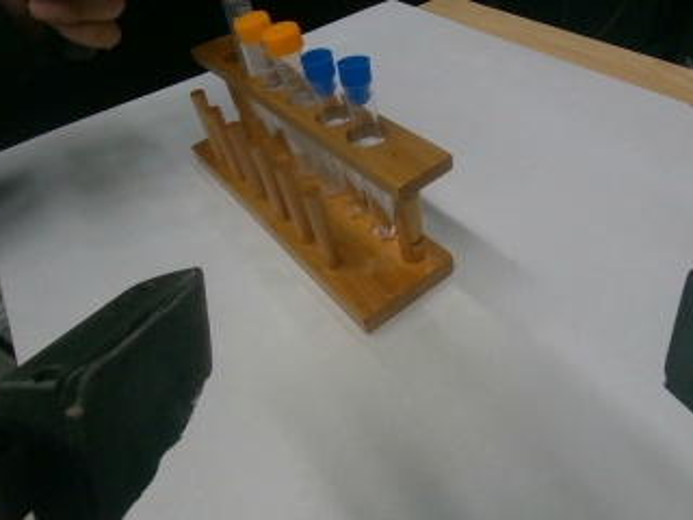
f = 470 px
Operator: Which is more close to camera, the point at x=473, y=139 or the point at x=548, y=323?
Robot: point at x=548, y=323
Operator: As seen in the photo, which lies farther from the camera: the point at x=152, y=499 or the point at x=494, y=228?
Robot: point at x=494, y=228
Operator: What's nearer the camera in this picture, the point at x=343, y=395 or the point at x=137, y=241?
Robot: point at x=343, y=395
